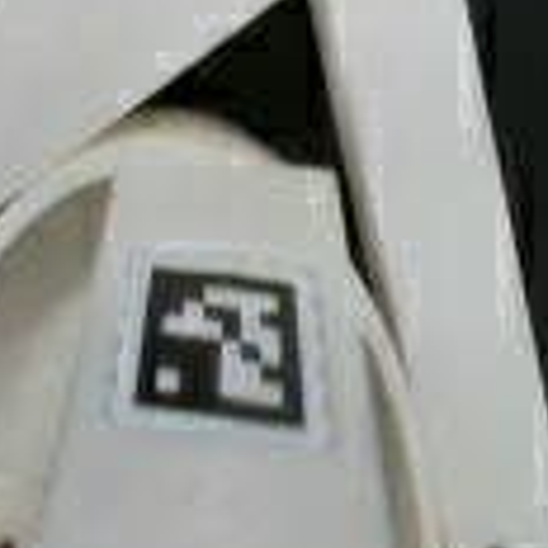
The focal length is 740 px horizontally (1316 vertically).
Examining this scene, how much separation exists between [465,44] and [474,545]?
5.1 cm

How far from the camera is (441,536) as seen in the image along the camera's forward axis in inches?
5.47

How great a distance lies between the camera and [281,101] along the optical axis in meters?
0.15

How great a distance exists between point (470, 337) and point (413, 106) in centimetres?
2.5

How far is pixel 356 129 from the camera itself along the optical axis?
12.9cm

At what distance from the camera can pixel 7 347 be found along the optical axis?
0.15m

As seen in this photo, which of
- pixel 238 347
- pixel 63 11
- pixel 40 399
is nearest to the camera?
pixel 238 347

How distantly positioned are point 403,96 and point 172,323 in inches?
1.91

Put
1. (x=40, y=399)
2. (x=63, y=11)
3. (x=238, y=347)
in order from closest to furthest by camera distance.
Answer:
1. (x=238, y=347)
2. (x=63, y=11)
3. (x=40, y=399)

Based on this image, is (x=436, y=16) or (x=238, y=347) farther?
(x=436, y=16)

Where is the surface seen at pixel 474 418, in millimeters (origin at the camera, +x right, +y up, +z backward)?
(35, -14, -137)

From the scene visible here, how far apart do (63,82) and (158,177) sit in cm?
1.8

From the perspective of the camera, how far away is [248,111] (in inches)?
6.10

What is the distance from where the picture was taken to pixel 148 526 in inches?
3.33

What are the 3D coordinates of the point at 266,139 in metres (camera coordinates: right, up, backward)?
(-0.001, 0.016, -0.156)

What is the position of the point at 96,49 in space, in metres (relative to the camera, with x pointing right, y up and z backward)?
(-0.030, 0.021, -0.122)

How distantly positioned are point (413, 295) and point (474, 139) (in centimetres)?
1.8

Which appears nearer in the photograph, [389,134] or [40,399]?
[389,134]

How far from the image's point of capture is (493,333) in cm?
13.5

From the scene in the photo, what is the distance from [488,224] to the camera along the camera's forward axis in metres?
0.13

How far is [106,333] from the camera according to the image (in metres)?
0.10

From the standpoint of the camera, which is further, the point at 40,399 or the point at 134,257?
the point at 40,399
